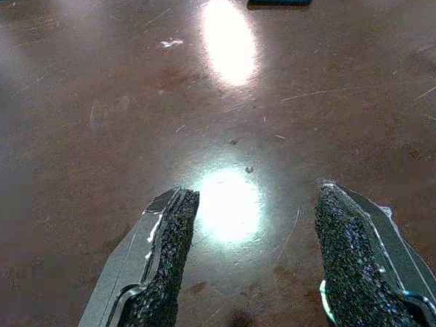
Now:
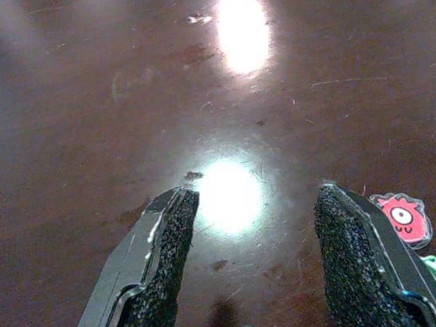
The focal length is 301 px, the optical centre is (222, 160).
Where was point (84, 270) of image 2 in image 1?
[68, 304]
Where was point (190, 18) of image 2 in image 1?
[163, 43]
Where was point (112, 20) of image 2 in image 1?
[88, 50]
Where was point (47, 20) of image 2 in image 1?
[26, 54]
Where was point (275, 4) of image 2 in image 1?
[244, 23]
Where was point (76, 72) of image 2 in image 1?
[56, 104]
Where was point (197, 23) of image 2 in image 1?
[170, 48]
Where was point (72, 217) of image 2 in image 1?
[55, 251]
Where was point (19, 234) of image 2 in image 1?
[3, 273]
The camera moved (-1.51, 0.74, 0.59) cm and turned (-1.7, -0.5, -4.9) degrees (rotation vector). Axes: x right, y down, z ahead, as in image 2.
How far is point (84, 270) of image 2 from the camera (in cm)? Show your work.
Match in image 1: (68, 304)
Lens distortion: small
Corrected for the turn = (68, 304) rotated by (1.7, 0.5, 4.9) degrees = (62, 279)
Disparity in x = 62 − 84 = -22 px
Pixels from centre = 62 − 222 = -160 px
Depth = (focal length × move right − pixels from centre × move ahead) ÷ disparity = (301 × (-1.51) − (-160) × 0.59) ÷ (-22) = (-454.51 − (-94.4)) ÷ (-22) = -360.11 ÷ (-22) = 16.4 cm
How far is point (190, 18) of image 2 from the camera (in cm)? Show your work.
Match in image 1: (163, 43)
Lens distortion: small
Corrected for the turn = (163, 43) rotated by (1.7, 0.5, 4.9) degrees = (176, 28)
Disparity in x = 176 − 190 = -14 px
Pixels from centre = 176 − 222 = -46 px
Depth = (focal length × move right − pixels from centre × move ahead) ÷ disparity = (301 × (-1.51) − (-46) × 0.59) ÷ (-14) = (-454.51 − (-27.14)) ÷ (-14) = -427.37 ÷ (-14) = 30.5 cm
